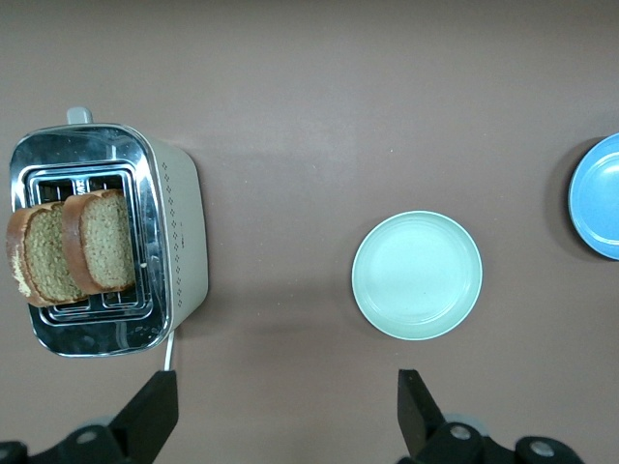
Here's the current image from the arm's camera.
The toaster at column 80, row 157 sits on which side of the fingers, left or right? Left
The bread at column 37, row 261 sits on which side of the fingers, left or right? Left
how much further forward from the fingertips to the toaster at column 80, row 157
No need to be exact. 23 centimeters
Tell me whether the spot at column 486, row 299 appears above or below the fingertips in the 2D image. Above
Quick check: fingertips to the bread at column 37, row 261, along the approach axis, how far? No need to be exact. 20 centimeters
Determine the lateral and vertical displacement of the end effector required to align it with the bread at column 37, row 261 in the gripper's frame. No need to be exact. 26 centimeters to the left and 2 centimeters up
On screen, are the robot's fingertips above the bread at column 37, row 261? No
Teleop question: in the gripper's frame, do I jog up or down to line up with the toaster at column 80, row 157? Up
